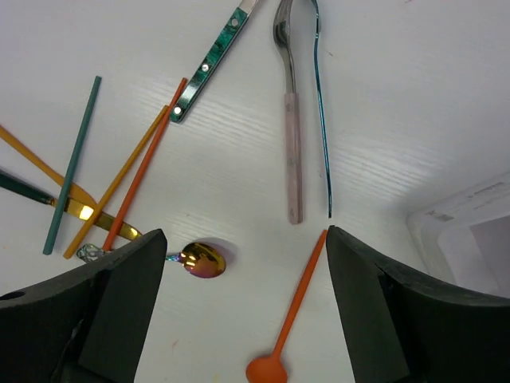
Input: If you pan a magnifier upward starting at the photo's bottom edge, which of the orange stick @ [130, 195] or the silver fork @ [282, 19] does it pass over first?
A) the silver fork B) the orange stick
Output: B
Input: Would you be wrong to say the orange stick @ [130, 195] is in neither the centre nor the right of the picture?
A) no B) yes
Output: A
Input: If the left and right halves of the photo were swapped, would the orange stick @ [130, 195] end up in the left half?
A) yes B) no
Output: B
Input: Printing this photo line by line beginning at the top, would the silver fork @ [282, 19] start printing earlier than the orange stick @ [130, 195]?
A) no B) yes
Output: B
